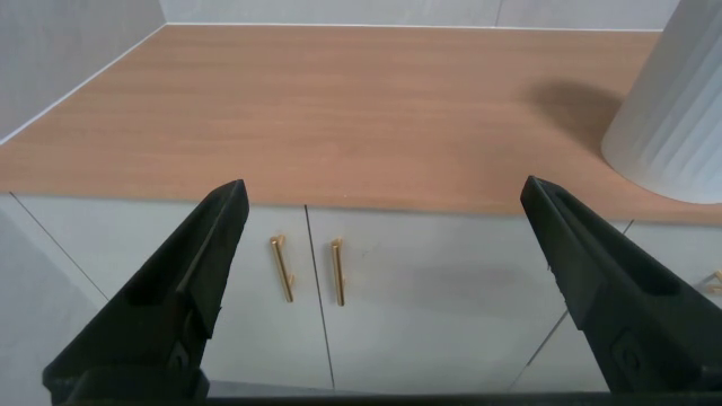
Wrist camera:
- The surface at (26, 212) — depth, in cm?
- About 52.5 centimetres.
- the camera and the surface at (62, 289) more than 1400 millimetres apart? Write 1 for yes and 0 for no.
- 0
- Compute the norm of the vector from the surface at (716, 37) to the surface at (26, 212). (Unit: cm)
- About 85.7 centimetres.
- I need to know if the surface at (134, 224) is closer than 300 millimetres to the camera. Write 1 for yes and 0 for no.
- 0
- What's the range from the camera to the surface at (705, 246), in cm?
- It's roughly 48.9 centimetres from the lens.
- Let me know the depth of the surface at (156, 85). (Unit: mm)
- Estimated at 659 millimetres.
